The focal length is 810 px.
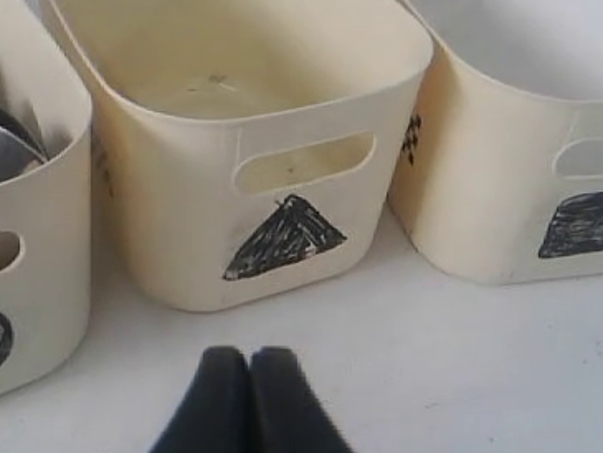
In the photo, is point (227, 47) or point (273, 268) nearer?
point (273, 268)

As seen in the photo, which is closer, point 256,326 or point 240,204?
point 240,204

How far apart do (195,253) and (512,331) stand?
7.45 inches

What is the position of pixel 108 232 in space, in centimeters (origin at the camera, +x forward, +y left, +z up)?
(50.1, 12.1, -0.4)

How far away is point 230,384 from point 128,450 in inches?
12.33

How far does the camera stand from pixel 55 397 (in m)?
0.411

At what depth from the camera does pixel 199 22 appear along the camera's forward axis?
1.969ft

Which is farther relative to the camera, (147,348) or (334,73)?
(334,73)

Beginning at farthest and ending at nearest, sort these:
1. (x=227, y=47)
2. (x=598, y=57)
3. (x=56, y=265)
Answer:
(x=227, y=47) → (x=598, y=57) → (x=56, y=265)

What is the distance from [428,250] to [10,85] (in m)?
0.269

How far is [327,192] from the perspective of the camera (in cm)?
42.0

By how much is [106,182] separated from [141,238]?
40 mm

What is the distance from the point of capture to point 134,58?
0.594 meters

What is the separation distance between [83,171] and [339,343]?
0.181 meters

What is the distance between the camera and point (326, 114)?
37.5 centimetres

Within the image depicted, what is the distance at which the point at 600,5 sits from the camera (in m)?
0.517

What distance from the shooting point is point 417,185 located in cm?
49.6

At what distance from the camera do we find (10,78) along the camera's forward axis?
0.461 metres

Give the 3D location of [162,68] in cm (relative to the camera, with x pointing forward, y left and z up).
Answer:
(60.9, 10.6, 12.0)

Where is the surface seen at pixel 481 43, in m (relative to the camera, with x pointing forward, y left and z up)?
(0.583, -0.127, 0.129)

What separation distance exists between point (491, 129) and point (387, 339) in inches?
5.09

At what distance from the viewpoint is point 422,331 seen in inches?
18.48

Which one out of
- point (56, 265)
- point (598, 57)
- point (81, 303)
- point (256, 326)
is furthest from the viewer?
point (598, 57)
